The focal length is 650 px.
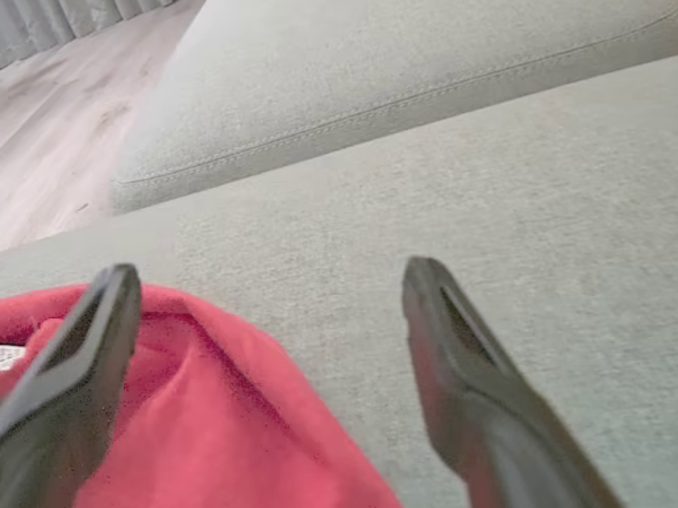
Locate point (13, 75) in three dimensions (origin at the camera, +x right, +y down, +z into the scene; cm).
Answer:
(-163.7, -90.1, 308.8)

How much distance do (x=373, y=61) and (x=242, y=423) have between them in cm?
44.6

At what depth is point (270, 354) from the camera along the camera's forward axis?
18.6cm

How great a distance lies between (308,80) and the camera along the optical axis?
577 mm

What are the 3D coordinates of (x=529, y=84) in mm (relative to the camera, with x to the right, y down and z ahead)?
(149, -133, 527)

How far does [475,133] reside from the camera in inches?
13.81

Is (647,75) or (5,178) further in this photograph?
(5,178)

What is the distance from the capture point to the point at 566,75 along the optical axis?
0.526 meters

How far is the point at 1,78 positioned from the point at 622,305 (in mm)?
3540

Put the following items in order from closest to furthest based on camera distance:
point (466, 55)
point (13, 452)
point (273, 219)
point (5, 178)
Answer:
point (13, 452) < point (273, 219) < point (466, 55) < point (5, 178)

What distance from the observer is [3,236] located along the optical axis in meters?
1.424

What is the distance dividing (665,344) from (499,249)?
0.071m

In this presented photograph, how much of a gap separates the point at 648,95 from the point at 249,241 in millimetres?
209

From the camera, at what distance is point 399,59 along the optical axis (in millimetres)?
559

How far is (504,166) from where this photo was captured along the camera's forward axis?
0.311m

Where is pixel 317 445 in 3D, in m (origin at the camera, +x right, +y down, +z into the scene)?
(-0.006, 0.050, 0.171)

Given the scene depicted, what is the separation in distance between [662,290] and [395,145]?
0.605ft

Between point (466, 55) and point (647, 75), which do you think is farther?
point (466, 55)

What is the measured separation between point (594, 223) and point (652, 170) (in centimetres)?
4.2

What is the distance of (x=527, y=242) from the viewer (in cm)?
25.7

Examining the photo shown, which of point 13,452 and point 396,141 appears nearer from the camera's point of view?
point 13,452

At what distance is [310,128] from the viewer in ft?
1.799

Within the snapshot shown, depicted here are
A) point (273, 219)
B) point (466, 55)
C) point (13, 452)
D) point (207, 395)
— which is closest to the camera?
point (13, 452)
